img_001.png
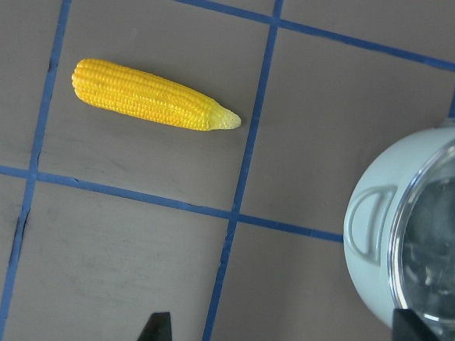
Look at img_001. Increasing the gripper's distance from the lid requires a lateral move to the left.
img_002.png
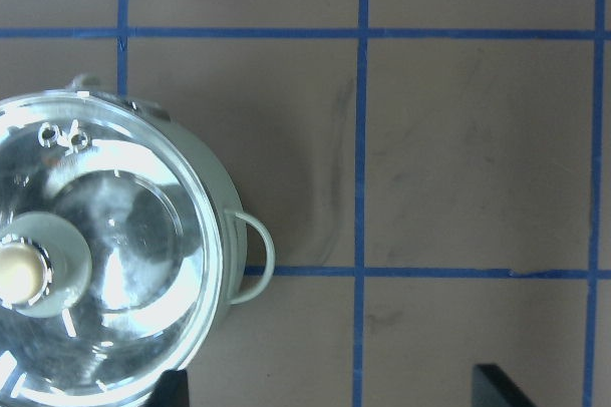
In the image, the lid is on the left.
